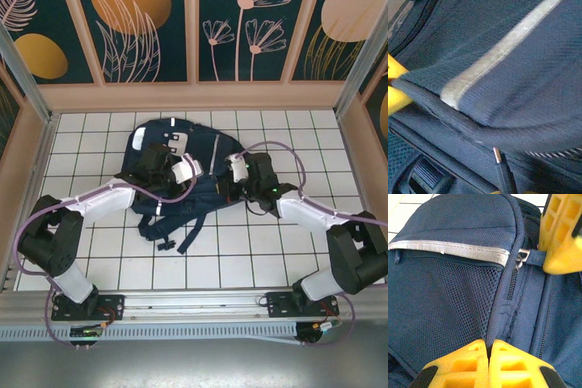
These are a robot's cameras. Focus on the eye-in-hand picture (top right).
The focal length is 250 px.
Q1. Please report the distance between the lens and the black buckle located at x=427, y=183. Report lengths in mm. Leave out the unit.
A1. 171

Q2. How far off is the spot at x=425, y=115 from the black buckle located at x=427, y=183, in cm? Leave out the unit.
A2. 6.3

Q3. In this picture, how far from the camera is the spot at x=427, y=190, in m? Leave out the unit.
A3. 0.171

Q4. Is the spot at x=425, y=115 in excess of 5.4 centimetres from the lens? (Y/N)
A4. Y

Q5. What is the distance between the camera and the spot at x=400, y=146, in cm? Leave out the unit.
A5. 19.0

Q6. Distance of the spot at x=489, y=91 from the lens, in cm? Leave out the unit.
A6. 7.4

